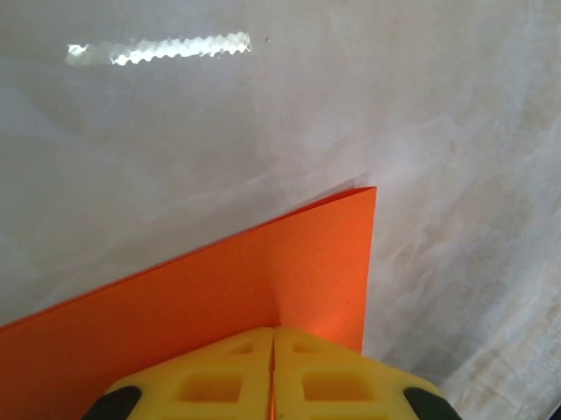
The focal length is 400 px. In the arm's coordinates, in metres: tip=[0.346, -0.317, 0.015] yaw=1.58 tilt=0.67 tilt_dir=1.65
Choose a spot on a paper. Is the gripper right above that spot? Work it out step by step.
Paper: at (256, 277)
Going straight down, the gripper lands at: (270, 343)
Offset right in the image ≈ -0.005 m
Offset up in the image ≈ 0.021 m
Image right, in the arm's axes = (cos(yaw), sin(yaw)) = (cos(1.58), sin(1.58)) = (-0.009, 1.000)
Image up, in the arm's axes = (-sin(yaw), cos(yaw)) = (-1.000, -0.009)
Move = offset right × image right + offset up × image up = -0.005 × (-0.009, 1.000) + 0.021 × (-1.000, -0.009) = (-0.021, -0.005) m
Target = tip + move = (0.346, -0.317) + (-0.021, -0.005) = (0.325, -0.322) m
Distance to move = √((-0.021)² + (-0.005)²) = 0.022 m
Lined up (within 0.02 m)? 0.022 ≥ 0.02, so no
